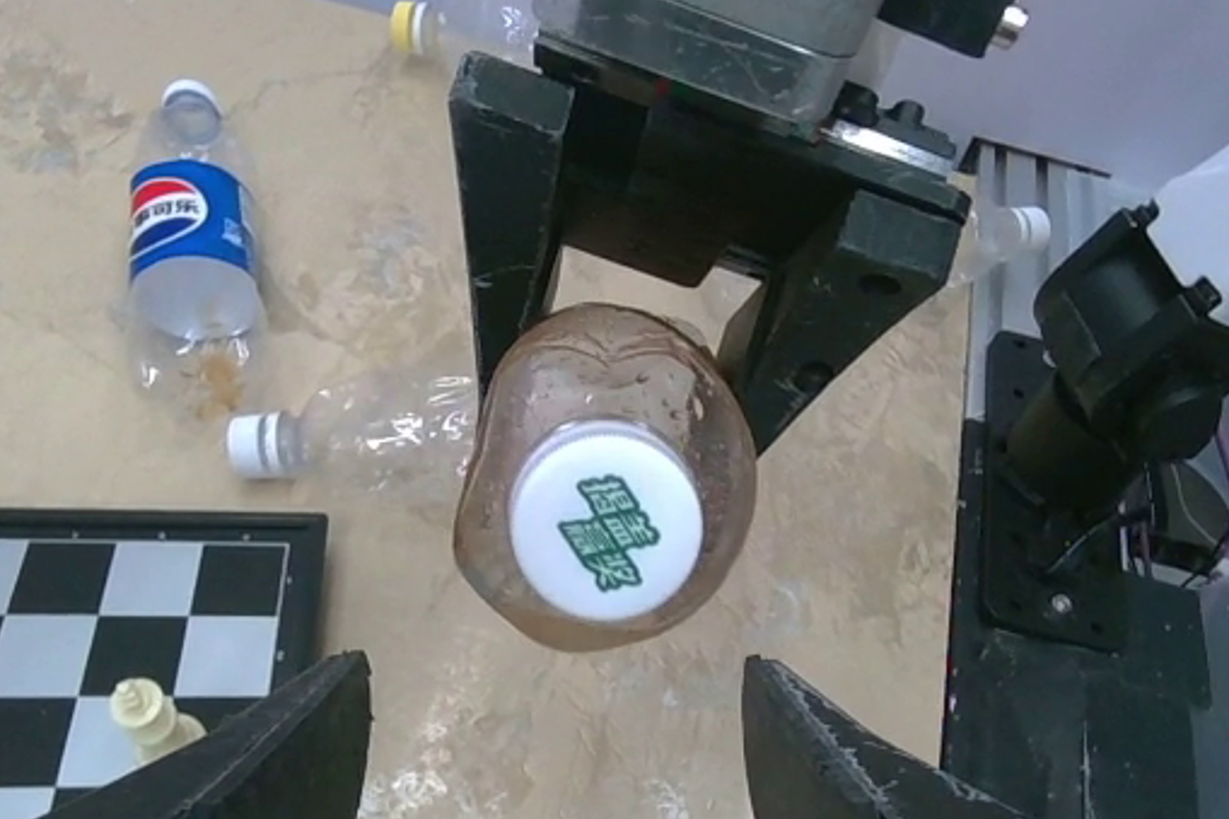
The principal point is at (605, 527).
[request] Report the vector from the camera to the bottle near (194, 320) as three numbers in cm, with axes x right, y up, z backward.
[reply] -19.6, 9.9, -44.8
